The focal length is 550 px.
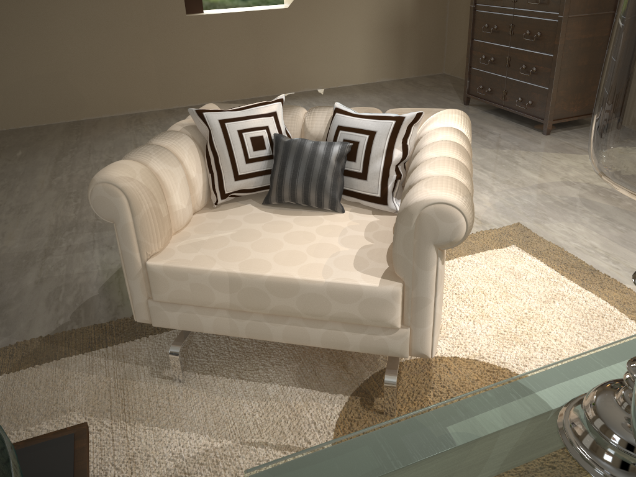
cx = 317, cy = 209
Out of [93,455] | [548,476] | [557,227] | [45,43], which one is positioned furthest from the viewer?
[548,476]

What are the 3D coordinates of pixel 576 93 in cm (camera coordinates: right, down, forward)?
(141, -63, 300)

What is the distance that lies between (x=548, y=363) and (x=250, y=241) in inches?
31.5

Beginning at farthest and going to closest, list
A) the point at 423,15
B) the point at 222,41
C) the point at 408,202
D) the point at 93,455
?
the point at 423,15
the point at 222,41
the point at 93,455
the point at 408,202

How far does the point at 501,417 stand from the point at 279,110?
3226mm

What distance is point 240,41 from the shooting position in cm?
388

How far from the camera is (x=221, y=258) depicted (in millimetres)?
1247

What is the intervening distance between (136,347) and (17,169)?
1838 mm

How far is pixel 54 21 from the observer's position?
3.42 m

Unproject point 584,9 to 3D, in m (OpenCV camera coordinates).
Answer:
(1.36, -1.02, 2.80)

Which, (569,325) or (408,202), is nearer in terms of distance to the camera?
(408,202)

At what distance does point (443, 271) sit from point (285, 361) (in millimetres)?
525

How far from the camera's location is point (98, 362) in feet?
4.73

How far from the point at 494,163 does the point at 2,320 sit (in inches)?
84.8

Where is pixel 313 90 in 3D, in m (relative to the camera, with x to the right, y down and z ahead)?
(-0.04, -0.90, 4.21)

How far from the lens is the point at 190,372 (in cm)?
139

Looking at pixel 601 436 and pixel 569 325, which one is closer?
pixel 601 436

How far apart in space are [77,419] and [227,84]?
304 centimetres

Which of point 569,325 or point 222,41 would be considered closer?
point 569,325

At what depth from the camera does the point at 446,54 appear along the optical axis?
452 centimetres

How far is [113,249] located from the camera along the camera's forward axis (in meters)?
2.03

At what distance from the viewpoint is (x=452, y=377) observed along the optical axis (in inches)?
53.0

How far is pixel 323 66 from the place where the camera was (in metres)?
4.19
